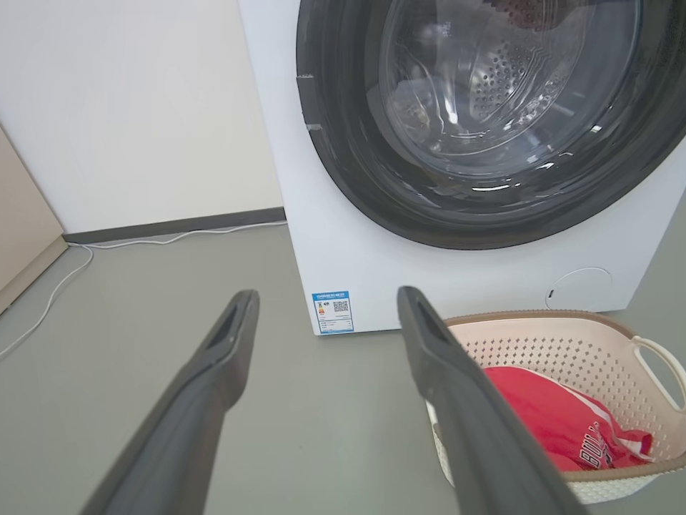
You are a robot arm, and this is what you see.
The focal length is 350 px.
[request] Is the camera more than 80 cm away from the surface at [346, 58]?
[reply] Nope
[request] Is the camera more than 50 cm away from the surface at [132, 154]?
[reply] Yep
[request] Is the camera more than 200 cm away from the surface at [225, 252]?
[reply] Nope
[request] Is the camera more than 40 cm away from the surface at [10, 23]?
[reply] Yep
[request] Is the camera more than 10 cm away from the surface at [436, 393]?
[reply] Nope
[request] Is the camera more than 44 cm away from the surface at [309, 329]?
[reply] Yep
